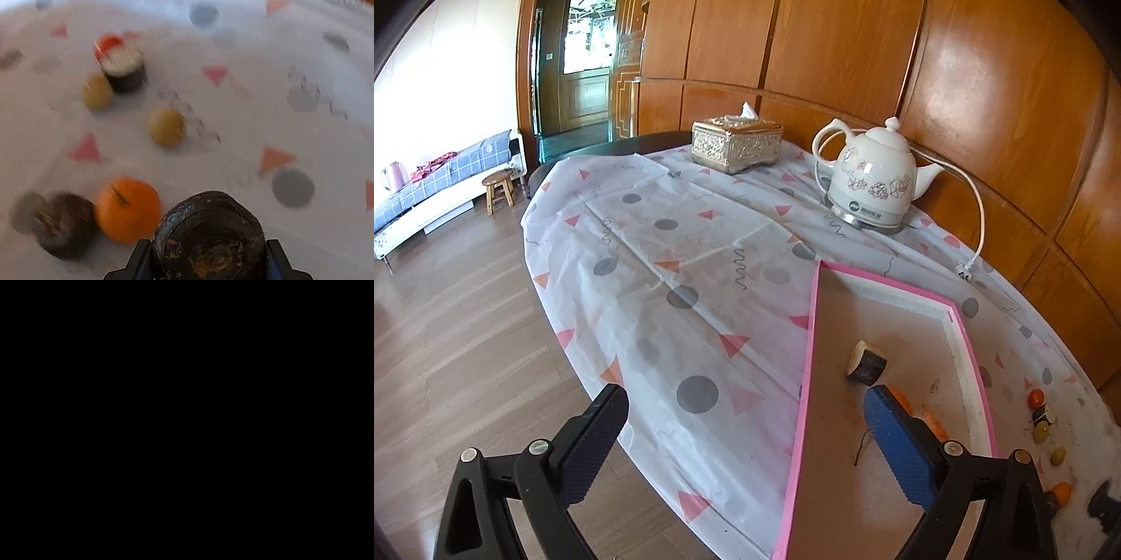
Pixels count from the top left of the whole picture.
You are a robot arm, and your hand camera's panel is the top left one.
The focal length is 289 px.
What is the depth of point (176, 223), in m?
0.108
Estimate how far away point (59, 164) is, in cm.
19.9
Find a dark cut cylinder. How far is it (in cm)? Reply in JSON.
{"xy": [125, 70], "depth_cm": 21.6}
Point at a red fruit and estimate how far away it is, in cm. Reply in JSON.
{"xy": [107, 45], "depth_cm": 23.3}
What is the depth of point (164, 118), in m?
0.200
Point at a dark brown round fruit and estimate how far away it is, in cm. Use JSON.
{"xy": [209, 250], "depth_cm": 10.5}
